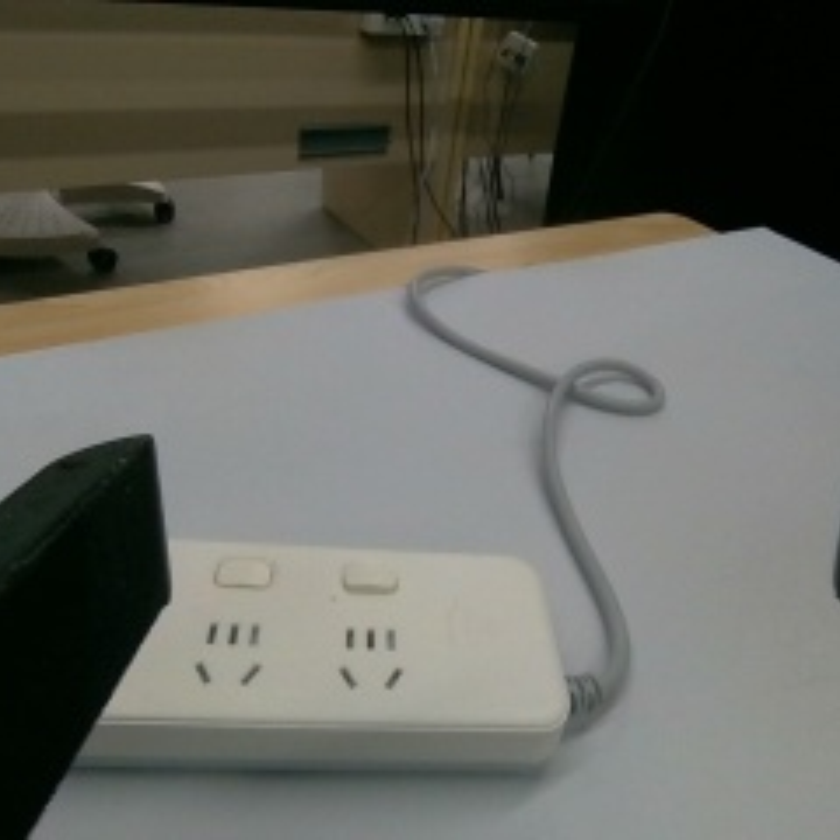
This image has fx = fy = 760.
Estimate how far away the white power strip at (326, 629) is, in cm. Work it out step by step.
Physical span ≈ 6.9 cm
Opposite edges: (324, 765), (328, 551)
Span in the image = √((328 - 324)² + (765 - 551)²) = 214 px
Distance = focal length × physical span / span in the image = 760 × 6.9 / 214 = 24.5 cm
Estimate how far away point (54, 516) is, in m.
0.075
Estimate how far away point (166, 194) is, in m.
2.192
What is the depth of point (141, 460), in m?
0.092
